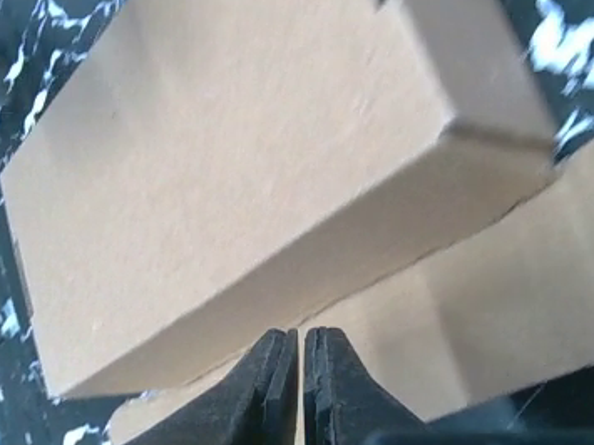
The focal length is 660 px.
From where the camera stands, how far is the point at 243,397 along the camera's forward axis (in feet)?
0.320

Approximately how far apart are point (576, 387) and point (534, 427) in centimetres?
1.6

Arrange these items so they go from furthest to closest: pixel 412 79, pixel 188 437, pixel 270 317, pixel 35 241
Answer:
pixel 35 241 → pixel 270 317 → pixel 412 79 → pixel 188 437

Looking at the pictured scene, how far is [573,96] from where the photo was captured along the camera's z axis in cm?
15.9

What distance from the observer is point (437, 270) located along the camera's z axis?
18.4 centimetres

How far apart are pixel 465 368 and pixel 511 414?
1.7 cm

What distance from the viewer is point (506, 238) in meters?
0.170

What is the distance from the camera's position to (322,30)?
0.472ft

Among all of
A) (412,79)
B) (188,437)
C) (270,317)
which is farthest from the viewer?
(270,317)

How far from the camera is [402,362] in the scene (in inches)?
7.55

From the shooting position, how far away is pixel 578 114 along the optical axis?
0.157 m

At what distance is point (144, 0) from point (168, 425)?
0.140m

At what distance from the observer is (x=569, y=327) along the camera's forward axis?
0.516 feet

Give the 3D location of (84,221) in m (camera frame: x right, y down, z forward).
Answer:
(-0.068, 0.000, 0.215)

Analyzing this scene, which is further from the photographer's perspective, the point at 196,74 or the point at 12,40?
the point at 12,40

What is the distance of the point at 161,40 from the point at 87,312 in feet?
0.291

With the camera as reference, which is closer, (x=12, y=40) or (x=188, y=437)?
(x=188, y=437)

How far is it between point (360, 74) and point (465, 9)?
0.122 feet

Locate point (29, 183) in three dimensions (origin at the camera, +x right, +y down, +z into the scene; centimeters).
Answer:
(-9.6, -1.4, 24.2)

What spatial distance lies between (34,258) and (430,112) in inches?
6.62

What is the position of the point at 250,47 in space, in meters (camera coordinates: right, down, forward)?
(-0.011, -0.041, 0.160)

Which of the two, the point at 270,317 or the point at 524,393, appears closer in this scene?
the point at 524,393

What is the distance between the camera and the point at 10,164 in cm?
25.2
